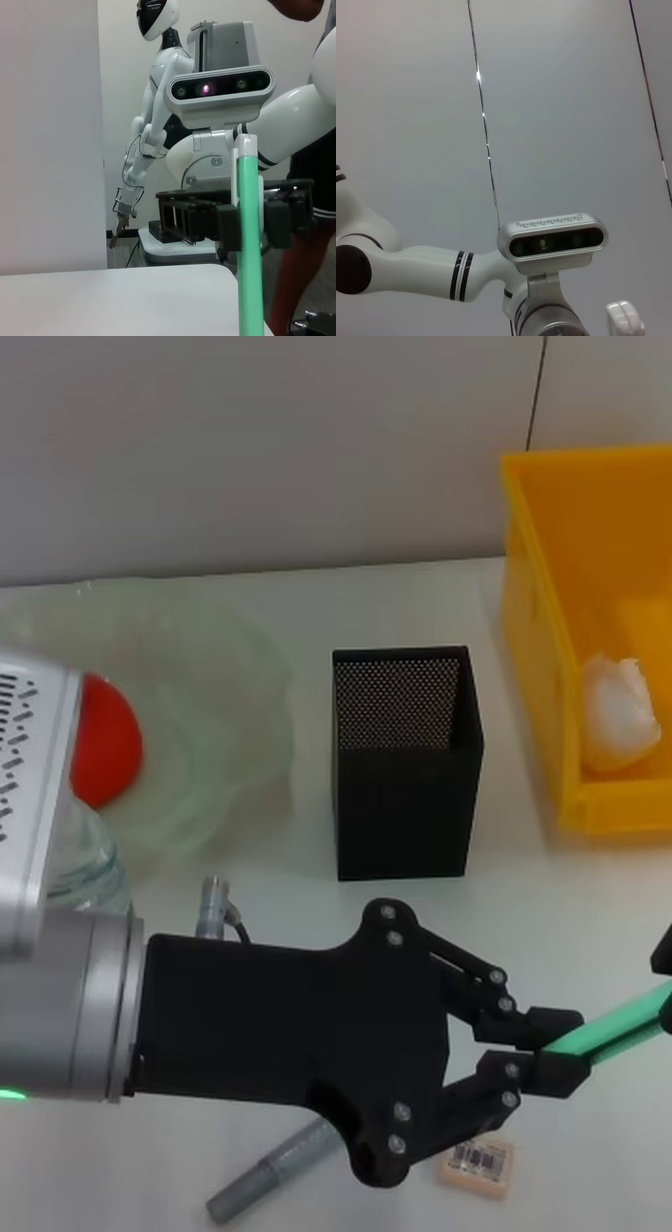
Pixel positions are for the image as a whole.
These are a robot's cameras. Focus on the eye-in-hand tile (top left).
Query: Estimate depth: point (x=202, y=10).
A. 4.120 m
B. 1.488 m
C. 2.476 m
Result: C
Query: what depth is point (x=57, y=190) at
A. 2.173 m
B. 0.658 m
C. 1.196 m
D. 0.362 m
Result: B
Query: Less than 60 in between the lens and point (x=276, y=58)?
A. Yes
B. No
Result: B
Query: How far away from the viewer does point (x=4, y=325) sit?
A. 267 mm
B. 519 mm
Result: B
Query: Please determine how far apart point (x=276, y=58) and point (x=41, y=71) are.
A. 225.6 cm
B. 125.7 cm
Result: A
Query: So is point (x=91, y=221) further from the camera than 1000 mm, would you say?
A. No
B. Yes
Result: A
